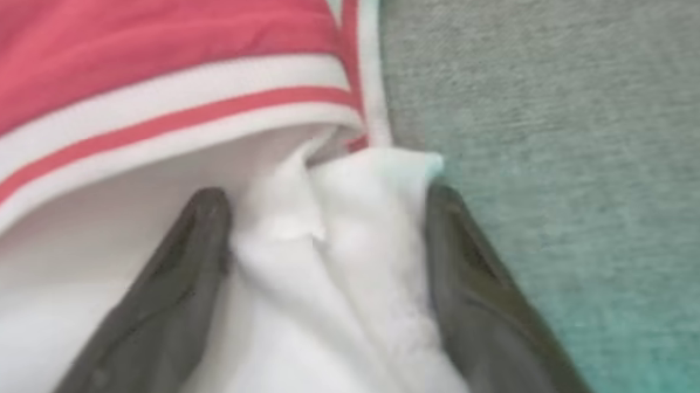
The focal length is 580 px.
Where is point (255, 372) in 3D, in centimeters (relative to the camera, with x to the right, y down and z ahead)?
(-1.4, 2.6, 8.6)

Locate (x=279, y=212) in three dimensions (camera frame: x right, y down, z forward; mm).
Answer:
(-12, 3, 95)

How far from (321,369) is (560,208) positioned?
0.153ft

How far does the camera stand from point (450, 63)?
0.112 meters

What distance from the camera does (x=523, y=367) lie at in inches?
2.92

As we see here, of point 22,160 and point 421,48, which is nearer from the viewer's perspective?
point 22,160

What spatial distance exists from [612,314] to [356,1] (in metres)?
0.072

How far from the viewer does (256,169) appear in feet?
0.320

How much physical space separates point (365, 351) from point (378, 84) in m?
0.050

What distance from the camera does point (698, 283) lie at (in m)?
0.091

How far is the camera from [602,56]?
0.110 metres

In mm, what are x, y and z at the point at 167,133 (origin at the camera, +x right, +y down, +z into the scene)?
(-30, -10, 93)

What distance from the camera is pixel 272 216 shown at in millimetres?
95

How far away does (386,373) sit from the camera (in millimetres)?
83

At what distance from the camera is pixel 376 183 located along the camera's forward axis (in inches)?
3.83

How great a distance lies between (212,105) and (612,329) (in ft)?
0.233

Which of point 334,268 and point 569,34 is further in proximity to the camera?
point 569,34

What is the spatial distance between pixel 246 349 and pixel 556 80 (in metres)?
0.073

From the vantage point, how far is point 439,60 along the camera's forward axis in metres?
0.113

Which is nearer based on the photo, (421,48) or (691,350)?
(691,350)

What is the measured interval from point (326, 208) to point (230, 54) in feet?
0.104
